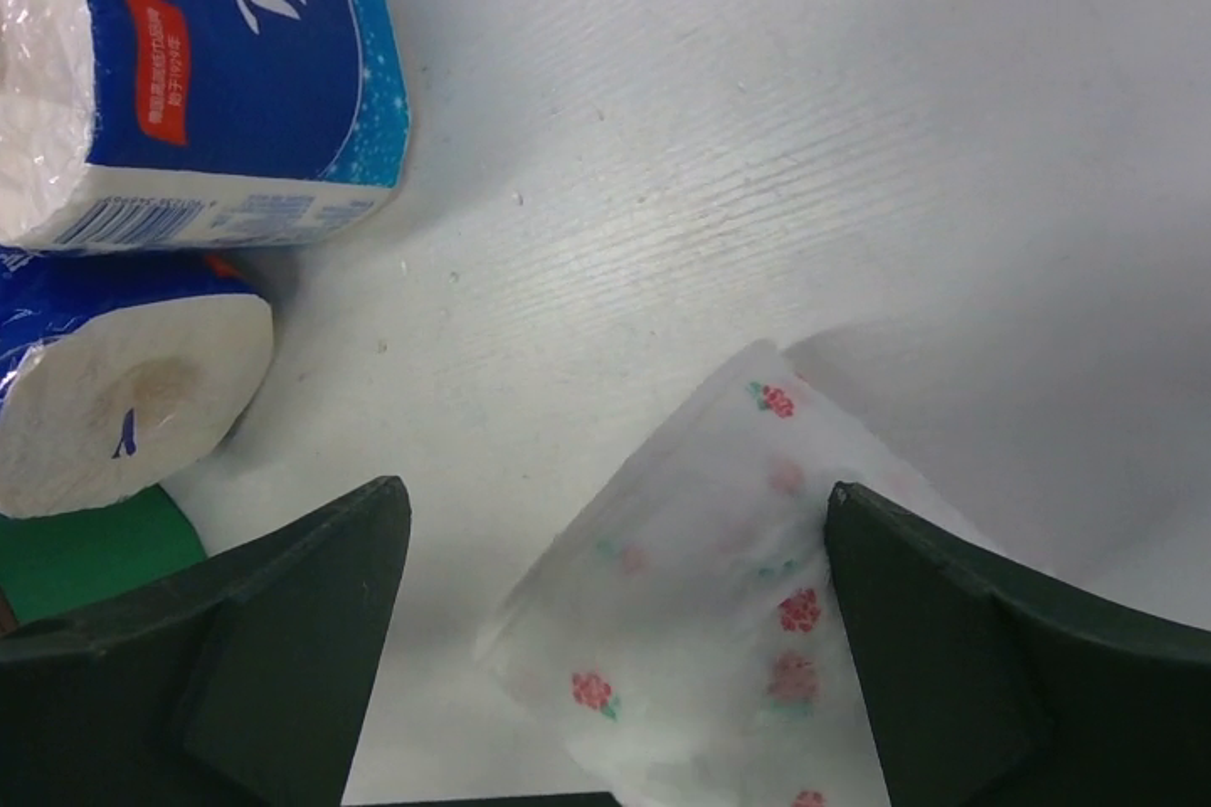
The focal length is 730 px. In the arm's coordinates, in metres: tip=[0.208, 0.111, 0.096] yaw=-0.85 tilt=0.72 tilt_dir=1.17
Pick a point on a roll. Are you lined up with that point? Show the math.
Roll: at (143, 125)
Going straight down, the gripper lands at: (631, 478)
Gap right in the image: about -0.115 m
Gap up in the image: about 0.075 m
Image right, in the arm's axes = (cos(yaw), sin(yaw)) = (cos(-0.85), sin(-0.85)) = (0.660, -0.751)
Image up, in the arm's axes = (-sin(yaw), cos(yaw)) = (0.751, 0.660)
Move = gap right * image right + gap up * image up = -0.115 * (0.660, -0.751) + 0.075 * (0.751, 0.660) = (-0.020, 0.136) m
Target = tip + move = (0.208, 0.111) + (-0.020, 0.136) = (0.188, 0.247) m
Distance to move = sqrt((-0.020)^2 + 0.136^2) = 0.137 m
Lined up (within 0.02 m)? 0.137 >= 0.02, so no
